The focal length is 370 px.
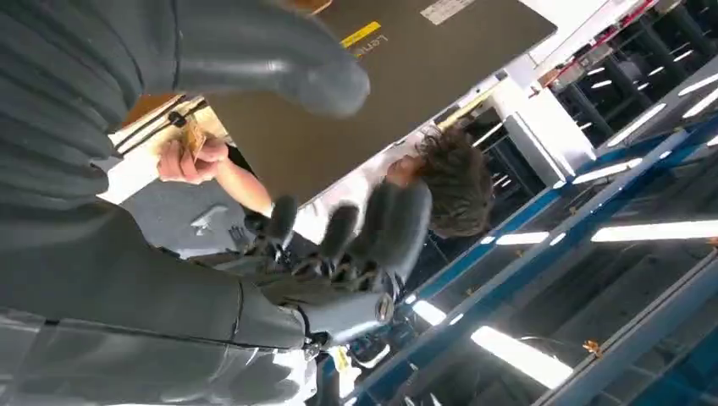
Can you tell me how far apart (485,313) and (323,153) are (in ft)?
15.394

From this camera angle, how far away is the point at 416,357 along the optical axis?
4440 mm

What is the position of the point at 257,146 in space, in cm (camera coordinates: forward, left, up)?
(37.8, 10.5, 6.1)

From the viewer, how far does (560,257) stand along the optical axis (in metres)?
4.639

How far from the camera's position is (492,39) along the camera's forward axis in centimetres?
40.6

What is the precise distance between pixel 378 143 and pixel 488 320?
468.6 centimetres

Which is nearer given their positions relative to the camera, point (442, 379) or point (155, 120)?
point (155, 120)

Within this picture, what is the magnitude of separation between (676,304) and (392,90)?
2.699 m

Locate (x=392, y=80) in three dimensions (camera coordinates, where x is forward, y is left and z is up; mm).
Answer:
(399, -36, 137)

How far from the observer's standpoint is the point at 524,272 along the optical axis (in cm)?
458.7

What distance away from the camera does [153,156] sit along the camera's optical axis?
58.2cm

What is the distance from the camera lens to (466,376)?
372.7 cm

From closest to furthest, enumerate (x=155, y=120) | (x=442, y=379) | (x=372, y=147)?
(x=372, y=147) < (x=155, y=120) < (x=442, y=379)

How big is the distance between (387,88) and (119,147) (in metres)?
0.379

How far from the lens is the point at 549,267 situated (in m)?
4.611

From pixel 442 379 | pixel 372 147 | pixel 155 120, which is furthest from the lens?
pixel 442 379

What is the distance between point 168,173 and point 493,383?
389.6 cm

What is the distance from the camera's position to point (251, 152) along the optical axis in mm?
377

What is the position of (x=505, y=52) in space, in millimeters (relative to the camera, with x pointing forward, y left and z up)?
(396, -158, 167)

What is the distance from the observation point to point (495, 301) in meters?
4.560

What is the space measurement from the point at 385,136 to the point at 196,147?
352 mm
